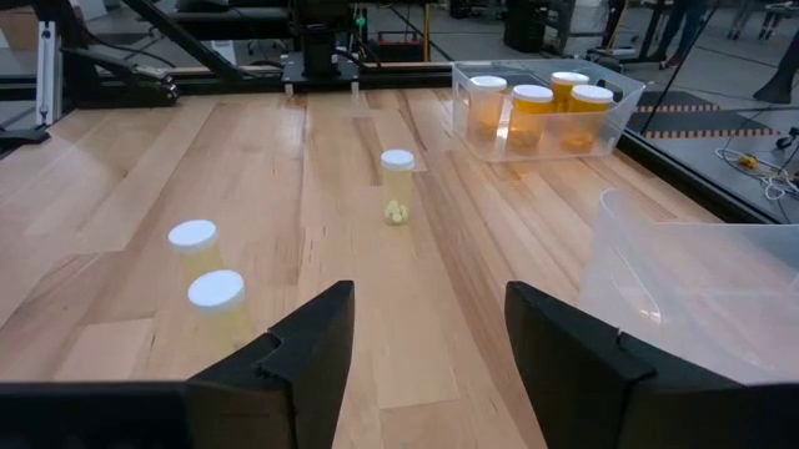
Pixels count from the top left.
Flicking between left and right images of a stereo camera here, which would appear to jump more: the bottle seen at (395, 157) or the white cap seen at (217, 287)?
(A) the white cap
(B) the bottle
(A)

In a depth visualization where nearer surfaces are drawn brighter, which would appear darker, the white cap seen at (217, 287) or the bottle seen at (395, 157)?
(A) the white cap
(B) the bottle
(B)

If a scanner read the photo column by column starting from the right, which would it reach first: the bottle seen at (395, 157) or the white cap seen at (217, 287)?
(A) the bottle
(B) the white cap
(A)

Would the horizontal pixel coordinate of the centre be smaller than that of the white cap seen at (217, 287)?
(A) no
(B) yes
(A)

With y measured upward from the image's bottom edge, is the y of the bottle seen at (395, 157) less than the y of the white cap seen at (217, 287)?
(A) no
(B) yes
(A)

